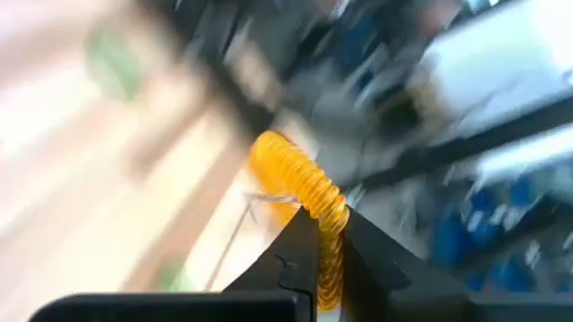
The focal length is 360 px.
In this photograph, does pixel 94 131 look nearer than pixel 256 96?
Yes

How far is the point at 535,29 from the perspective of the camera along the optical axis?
3.503 metres

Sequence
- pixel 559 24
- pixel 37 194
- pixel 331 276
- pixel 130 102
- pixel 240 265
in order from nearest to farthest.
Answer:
1. pixel 331 276
2. pixel 37 194
3. pixel 130 102
4. pixel 240 265
5. pixel 559 24

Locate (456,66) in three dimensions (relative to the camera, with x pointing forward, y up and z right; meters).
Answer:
(3.847, 1.047, 1.877)

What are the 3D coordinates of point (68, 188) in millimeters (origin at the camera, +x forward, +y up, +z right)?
(304, -24, -185)

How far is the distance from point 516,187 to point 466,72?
1.366 metres

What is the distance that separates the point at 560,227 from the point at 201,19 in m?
4.172

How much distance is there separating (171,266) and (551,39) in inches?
174.44

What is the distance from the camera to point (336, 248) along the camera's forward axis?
8.9cm

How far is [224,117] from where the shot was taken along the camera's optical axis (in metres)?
0.547

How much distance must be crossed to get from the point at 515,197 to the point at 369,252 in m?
4.403

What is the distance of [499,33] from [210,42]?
4020 millimetres

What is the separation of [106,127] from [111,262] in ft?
0.441

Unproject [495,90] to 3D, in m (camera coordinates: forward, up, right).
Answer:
(3.827, 0.780, 2.311)

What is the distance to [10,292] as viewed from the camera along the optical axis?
0.799 ft

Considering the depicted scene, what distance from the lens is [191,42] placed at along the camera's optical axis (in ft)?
1.704

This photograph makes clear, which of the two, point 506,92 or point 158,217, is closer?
point 158,217

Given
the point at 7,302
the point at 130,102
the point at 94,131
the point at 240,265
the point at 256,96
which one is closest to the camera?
the point at 7,302

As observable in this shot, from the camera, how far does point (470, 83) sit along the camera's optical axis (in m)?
3.889

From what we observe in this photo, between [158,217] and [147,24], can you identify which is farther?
[147,24]

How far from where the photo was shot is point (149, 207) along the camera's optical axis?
1.205 feet

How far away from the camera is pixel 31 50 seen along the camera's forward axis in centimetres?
32.2

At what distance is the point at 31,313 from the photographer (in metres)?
0.249
